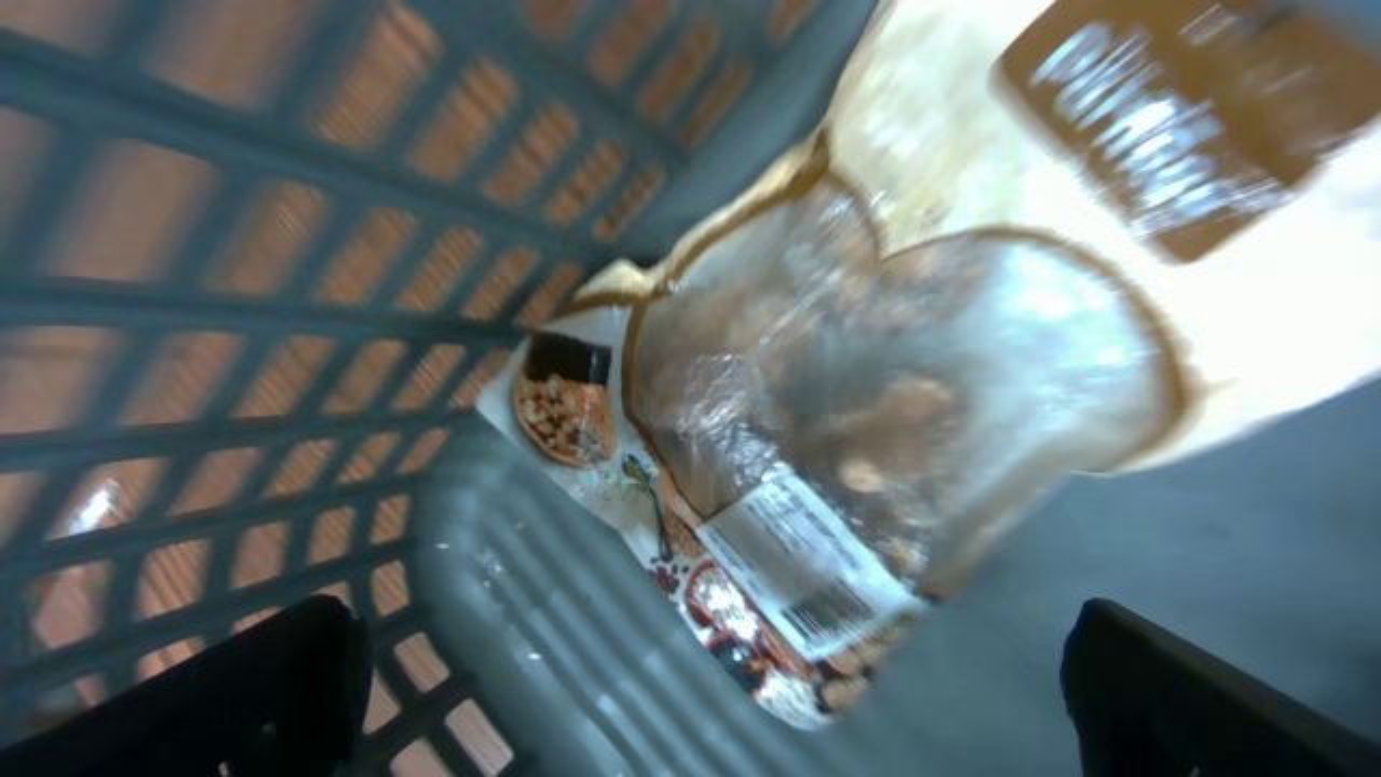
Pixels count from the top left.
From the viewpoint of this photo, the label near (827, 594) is 0.18m away.
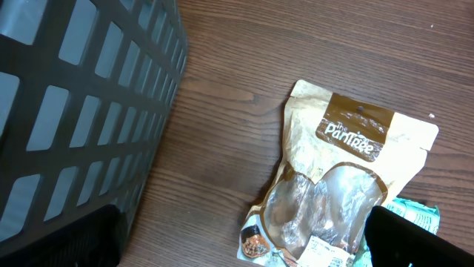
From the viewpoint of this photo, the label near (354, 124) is 0.26m away.
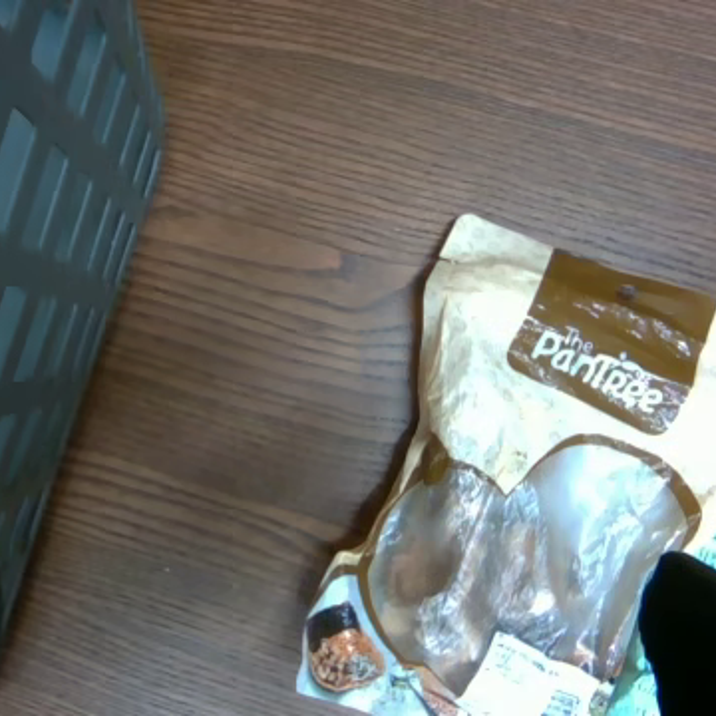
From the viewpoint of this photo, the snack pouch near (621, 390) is 0.26m away.
